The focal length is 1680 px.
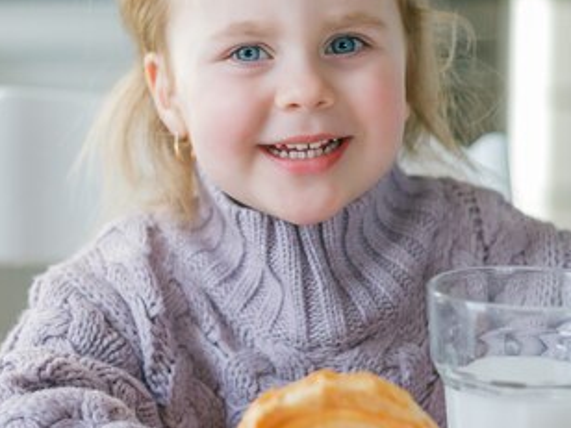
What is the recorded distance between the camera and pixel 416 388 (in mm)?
1075

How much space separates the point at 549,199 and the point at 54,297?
97.9 inches

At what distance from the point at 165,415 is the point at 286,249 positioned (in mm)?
128

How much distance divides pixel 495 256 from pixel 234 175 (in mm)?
209

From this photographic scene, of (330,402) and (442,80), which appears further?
(442,80)

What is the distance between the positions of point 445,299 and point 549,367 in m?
0.06

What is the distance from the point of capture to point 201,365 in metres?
1.05

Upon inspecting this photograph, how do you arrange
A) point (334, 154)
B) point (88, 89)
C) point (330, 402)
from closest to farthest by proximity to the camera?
point (330, 402)
point (334, 154)
point (88, 89)

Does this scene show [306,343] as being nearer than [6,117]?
Yes

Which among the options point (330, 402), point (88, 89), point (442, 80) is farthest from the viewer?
point (88, 89)

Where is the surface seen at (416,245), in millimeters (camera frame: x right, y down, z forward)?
(85, 21, 1100)

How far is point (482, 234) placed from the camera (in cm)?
112

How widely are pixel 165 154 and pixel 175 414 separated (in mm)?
212

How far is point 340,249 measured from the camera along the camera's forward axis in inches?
42.2

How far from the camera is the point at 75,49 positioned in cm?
343

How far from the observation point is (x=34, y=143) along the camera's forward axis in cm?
132

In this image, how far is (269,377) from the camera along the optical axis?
1050 millimetres

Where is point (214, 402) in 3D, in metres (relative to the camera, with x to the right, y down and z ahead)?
(-0.04, 0.12, 1.05)

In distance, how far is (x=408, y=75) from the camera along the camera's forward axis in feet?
3.81

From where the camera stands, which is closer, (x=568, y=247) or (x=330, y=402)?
(x=330, y=402)

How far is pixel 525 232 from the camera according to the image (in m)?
1.12

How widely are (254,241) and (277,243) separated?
0.05 ft

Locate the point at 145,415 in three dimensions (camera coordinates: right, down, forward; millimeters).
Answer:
(-84, 121, 1005)
